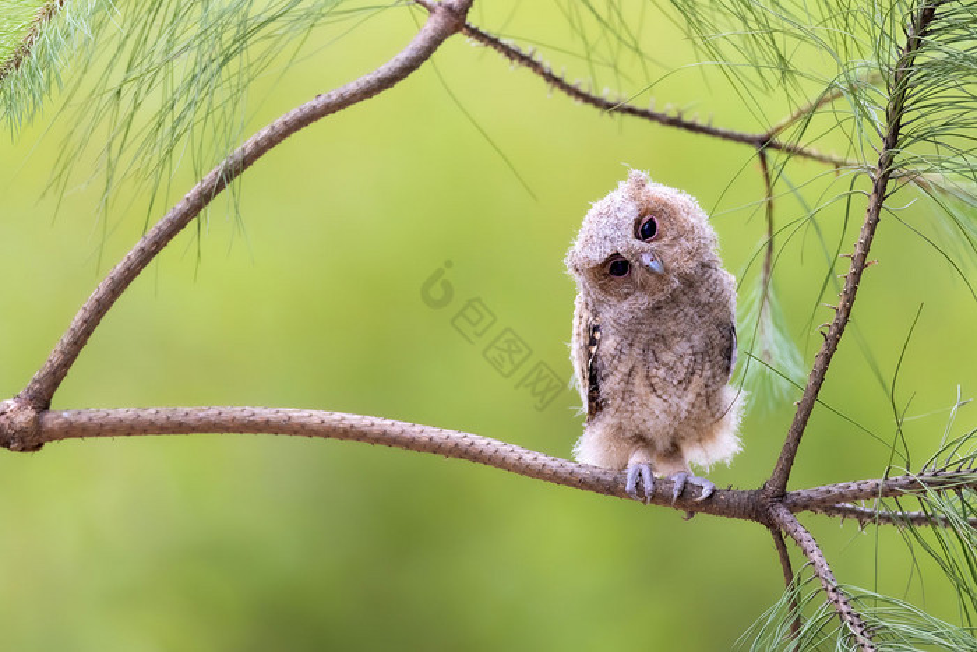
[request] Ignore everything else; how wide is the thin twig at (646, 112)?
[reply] 0.6 cm, roughly.
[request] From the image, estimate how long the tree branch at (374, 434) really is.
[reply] Probably 38.2 cm.
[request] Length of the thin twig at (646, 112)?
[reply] I'd put the thin twig at (646, 112) at 24.1 cm.
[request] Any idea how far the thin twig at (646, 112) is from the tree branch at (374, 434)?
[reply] Roughly 25.6 cm in a straight line.
